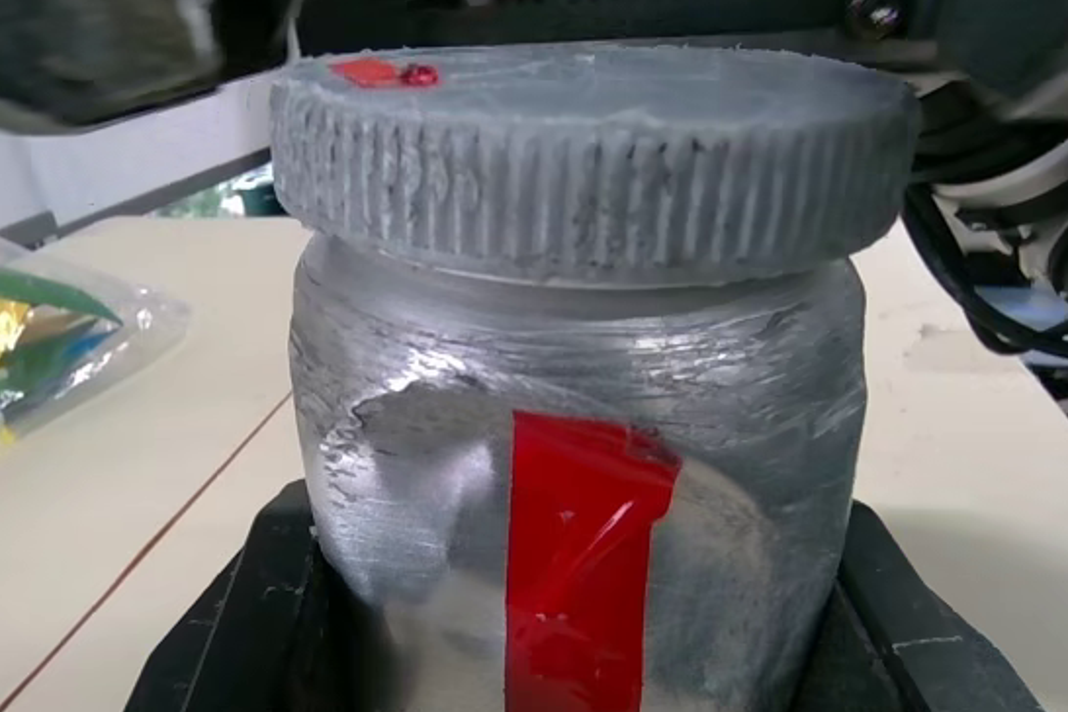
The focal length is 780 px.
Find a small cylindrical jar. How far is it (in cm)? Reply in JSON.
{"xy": [579, 384], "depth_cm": 5.5}
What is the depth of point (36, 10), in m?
0.066
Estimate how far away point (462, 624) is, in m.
0.063
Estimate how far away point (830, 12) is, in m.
0.076
